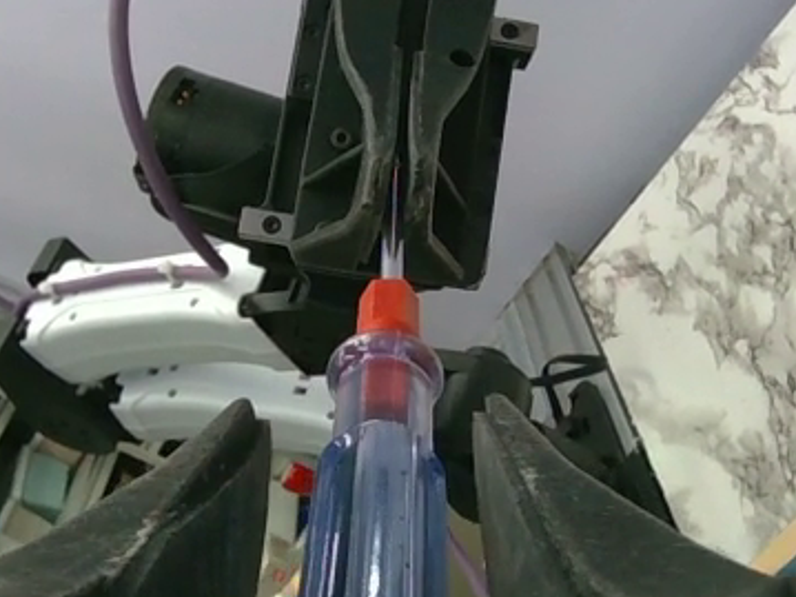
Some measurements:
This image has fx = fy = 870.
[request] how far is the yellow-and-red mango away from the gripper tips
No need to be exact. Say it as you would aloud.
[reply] Not in view
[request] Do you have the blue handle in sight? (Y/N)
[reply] Y
